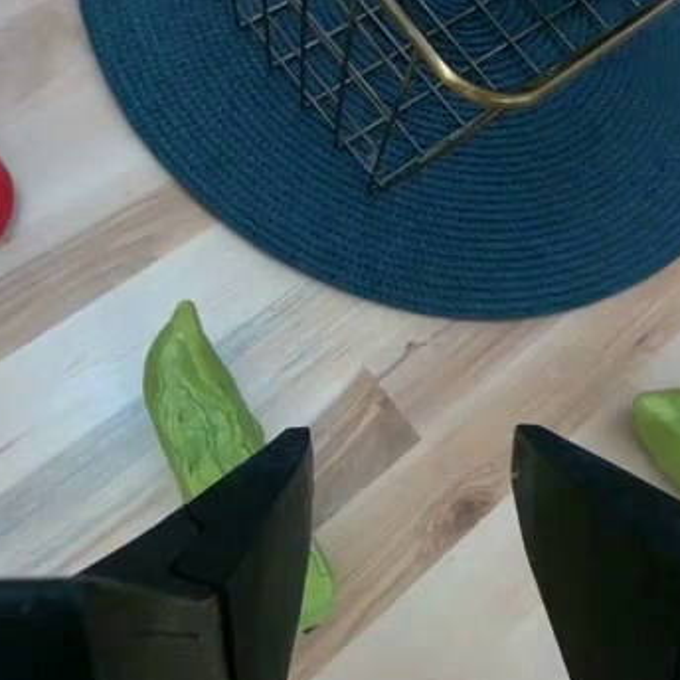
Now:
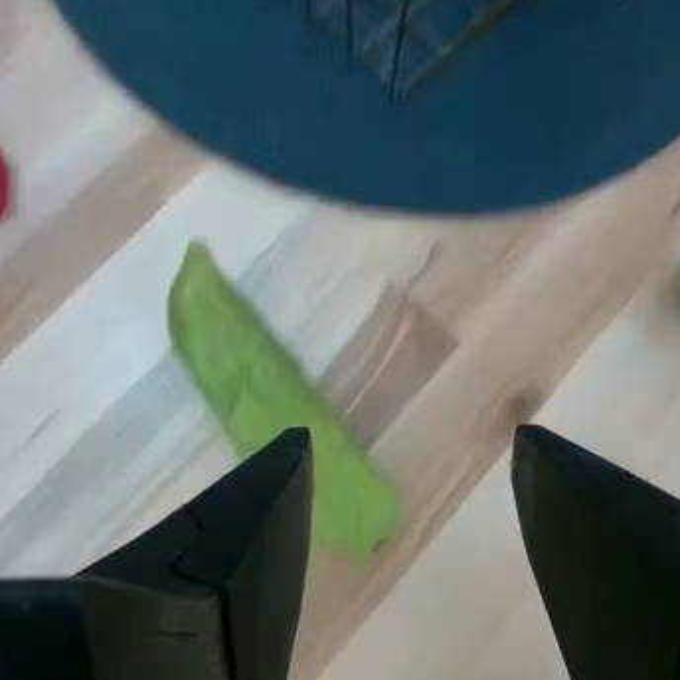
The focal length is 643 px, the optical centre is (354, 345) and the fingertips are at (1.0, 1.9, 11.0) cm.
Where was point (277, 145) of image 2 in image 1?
[271, 219]
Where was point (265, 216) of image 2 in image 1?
[254, 286]
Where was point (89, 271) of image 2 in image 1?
[74, 309]
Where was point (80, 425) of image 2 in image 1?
[35, 458]
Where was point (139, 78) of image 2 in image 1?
[158, 137]
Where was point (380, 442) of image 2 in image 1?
[328, 524]
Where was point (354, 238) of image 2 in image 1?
[335, 320]
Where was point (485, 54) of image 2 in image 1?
[463, 165]
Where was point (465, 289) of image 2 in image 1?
[433, 388]
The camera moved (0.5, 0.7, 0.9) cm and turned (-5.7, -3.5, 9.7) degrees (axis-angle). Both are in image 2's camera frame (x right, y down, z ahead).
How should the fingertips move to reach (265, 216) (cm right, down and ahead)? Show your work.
In image 1: (254, 286)
Lens distortion: small
With the camera's turn undone = (254, 286) rotated by (5.7, 3.5, -9.7) degrees = (279, 236)
Disparity in y = 236 - 216 = 20 px
Pixels from centre = 236 - 345 = -109 px
Depth = (focal length * move down - pixels from centre * move ahead) / disparity = (643 * 0.7 - (-109) * 0.9) / 20 = (450.1 - (-98.1)) / 20 = 548.2 / 20 = 27.4 cm
Right of the camera = (x - centre x) * depth / focal length = (265 - 354) * 27.4 / 643 = -3.8 cm
Down from the camera = (y - centre y) * depth / focal length = (216 - 345) * 27.4 / 643 = -5.5 cm
Offset = (right, down, depth) - fingertips = (-3.8, -5.5, 27.4) - (1.0, 1.9, 11.0) = (-4.8, -7.4, 16.4) cm
Between the fingers? no
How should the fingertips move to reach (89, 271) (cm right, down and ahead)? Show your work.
In image 1: (74, 309)
Lens distortion: small
With the camera's turn undone = (74, 309) rotated by (5.7, 3.5, -9.7) degrees = (110, 290)
Disparity in x = 110 - 89 = 21 px
Pixels from centre = 110 - 354 = -244 px
Depth = (focal length * move right - pixels from centre * move ahead) / disparity = (643 * 0.5 - (-244) * 0.9) / 21 = (321.5 - (-219.6)) / 21 = 541.1 / 21 = 25.8 cm
Right of the camera = (x - centre x) * depth / focal length = (89 - 354) * 25.8 / 643 = -10.6 cm
Down from the camera = (y - centre y) * depth / focal length = (271 - 345) * 25.8 / 643 = -3.0 cm
Offset = (right, down, depth) - fingertips = (-10.6, -3.0, 25.8) - (1.0, 1.9, 11.0) = (-11.6, -4.9, 14.8) cm
Between the fingers? no
